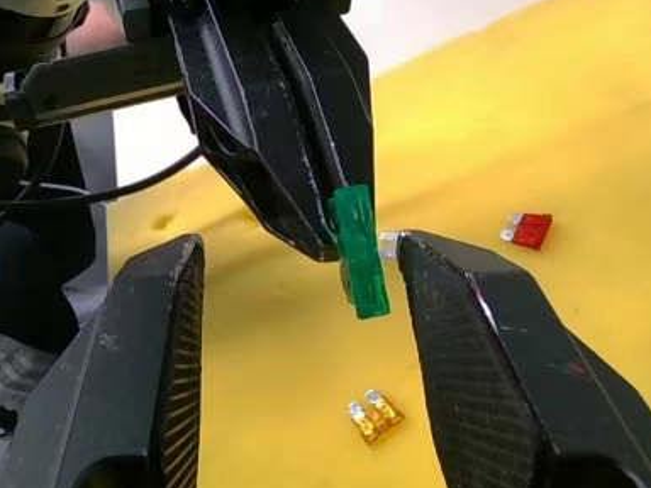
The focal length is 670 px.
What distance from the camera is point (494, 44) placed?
42.0 centimetres

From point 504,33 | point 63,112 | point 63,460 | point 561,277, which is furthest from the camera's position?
point 504,33

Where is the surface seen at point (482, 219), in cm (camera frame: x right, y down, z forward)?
(7.4, -1.2, 33.2)

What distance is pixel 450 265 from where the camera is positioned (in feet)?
0.274

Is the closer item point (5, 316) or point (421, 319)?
point (421, 319)

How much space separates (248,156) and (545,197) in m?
0.248

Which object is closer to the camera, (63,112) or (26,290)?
(63,112)

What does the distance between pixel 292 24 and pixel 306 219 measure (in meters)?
0.047

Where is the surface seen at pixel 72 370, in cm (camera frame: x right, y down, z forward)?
(-2.5, 1.3, 6.4)

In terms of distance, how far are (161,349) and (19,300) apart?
2.039 ft

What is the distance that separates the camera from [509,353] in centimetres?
6.9

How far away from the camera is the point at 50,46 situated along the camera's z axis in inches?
10.31

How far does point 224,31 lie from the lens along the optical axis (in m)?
0.129

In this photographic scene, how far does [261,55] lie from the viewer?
0.407 ft

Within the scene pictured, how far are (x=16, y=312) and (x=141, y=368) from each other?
2.052ft

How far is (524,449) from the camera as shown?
65mm

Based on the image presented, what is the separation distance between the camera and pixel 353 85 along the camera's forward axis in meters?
0.120

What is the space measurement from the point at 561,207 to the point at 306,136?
23.8cm

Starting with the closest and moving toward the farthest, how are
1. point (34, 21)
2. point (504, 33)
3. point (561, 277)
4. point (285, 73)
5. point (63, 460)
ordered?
point (63, 460) → point (285, 73) → point (34, 21) → point (561, 277) → point (504, 33)

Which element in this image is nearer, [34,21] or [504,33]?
[34,21]

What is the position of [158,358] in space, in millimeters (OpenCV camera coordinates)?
(-16, 11, 65)

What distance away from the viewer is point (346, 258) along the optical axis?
0.331ft

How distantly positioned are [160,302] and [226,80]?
0.204ft
